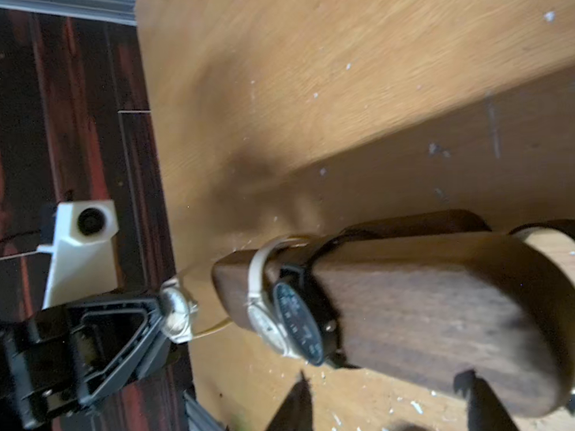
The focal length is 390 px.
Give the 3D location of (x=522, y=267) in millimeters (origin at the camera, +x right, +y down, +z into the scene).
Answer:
(67, 14, 101)

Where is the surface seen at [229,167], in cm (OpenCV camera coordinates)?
(-6.3, -5.4, 48.4)

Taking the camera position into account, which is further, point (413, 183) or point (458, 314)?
point (413, 183)

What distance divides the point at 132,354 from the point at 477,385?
262mm

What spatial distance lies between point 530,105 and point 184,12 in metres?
0.513

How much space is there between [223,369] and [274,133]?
38.6 centimetres

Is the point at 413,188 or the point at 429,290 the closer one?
the point at 429,290

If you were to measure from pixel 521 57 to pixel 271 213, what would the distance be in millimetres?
286

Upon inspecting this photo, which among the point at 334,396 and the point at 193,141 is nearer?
the point at 334,396

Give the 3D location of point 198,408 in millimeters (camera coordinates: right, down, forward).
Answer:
(-149, 323, 791)

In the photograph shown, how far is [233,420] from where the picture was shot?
2.041ft

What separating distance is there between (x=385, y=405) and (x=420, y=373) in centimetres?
16.8

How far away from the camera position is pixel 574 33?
12.8 centimetres

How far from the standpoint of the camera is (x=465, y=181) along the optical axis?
188mm

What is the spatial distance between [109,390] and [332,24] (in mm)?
284

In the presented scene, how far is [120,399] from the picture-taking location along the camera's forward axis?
2.725 ft

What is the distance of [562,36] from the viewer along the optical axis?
0.132m

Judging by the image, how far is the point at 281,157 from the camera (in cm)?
36.8

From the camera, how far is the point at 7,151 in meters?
0.769

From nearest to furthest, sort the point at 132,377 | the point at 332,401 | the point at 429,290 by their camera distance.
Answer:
the point at 429,290 → the point at 132,377 → the point at 332,401

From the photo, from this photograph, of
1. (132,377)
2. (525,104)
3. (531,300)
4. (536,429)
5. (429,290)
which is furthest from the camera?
(132,377)

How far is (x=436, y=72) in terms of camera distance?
0.631 feet

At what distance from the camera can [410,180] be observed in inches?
8.80
